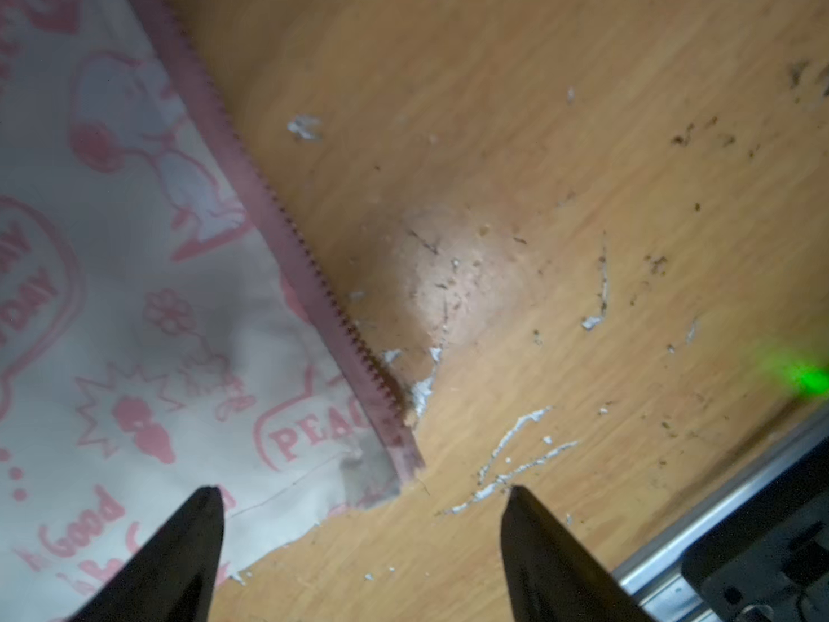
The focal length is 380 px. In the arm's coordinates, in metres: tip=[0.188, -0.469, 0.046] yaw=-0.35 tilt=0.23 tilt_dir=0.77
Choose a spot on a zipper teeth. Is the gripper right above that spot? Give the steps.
Zipper teeth: at (358, 342)
Spot straight below the gripper: (343, 421)
Gap right in the picture ≈ 0.005 m
Gap up in the picture ≈ 0.027 m
Picture right, in the arm's axes = (cos(yaw), sin(yaw)) = (cos(-0.35), sin(-0.35)) = (0.939, -0.343)
Picture up, in the arm's axes = (-sin(yaw), cos(yaw)) = (0.343, 0.939)
Move = gap right × picture right + gap up × picture up = 0.005 × (0.939, -0.343) + 0.027 × (0.343, 0.939) = (0.014, 0.024) m
Target = tip + move = (0.188, -0.469) + (0.014, 0.024) = (0.202, -0.445) m
Distance to move = √(0.014² + 0.024²) = 0.028 m
Lined up (within 0.02 m)? 0.028 ≥ 0.02, so no
